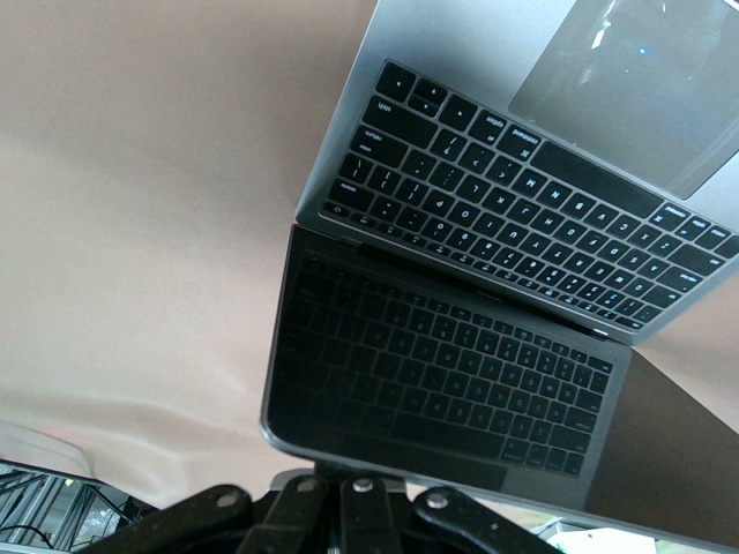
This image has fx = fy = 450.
Do you see a screen anywhere? Write 1 for yes and 0 for no. Answer: 1
At which pixel can you see the trackpad, and how far away, in millimetres? Not visible? Then just say "NOT_FOUND". Answer: [646, 87], 233 mm
